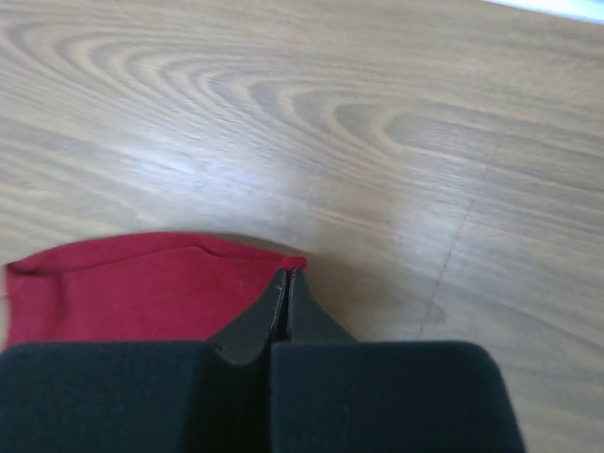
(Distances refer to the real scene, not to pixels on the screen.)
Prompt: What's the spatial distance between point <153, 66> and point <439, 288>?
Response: It's about 17.2 cm.

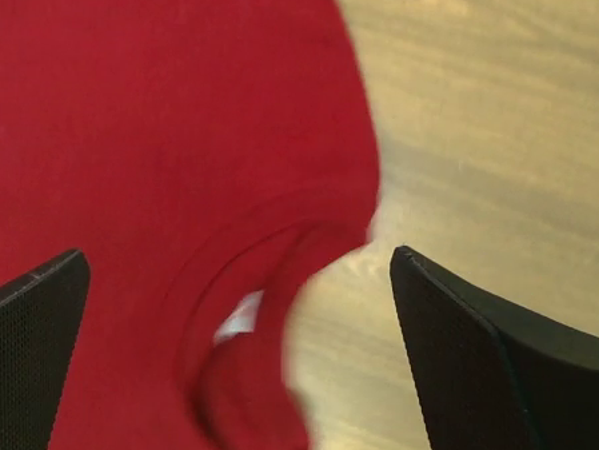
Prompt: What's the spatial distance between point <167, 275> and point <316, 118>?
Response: It's about 12.6 cm.

